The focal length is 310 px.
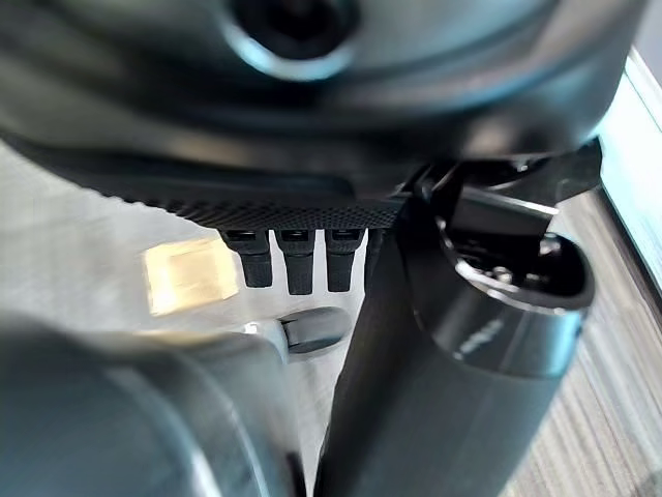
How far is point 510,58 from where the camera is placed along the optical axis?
4.5cm

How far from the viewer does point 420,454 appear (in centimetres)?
6.8

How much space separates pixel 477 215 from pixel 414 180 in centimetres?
1.6

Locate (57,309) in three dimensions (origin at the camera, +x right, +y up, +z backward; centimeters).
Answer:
(-50.1, -8.4, -54.2)

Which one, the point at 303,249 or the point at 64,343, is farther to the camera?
the point at 303,249

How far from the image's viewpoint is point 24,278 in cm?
53.9

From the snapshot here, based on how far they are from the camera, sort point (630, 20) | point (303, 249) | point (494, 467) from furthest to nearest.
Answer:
point (303, 249), point (494, 467), point (630, 20)

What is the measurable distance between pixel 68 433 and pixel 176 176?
2.52 inches

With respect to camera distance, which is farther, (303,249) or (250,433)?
(303,249)

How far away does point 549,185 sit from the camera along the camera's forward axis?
0.063 m

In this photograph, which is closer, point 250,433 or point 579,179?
point 579,179

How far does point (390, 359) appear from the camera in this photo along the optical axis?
0.238 ft

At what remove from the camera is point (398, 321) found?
0.070m

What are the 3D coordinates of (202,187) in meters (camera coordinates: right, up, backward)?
(-0.029, 0.015, -0.064)

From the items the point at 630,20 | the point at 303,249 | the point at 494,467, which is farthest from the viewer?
the point at 303,249

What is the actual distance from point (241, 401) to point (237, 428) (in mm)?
13

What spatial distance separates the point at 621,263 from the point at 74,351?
0.977 meters

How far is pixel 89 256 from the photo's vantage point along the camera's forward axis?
567 mm

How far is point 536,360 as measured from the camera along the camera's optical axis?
0.056 metres

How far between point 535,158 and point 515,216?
1.1 centimetres

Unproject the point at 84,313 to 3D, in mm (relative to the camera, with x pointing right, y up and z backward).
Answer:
(-458, -92, -549)

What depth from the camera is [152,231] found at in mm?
595

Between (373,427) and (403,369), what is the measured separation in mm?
18
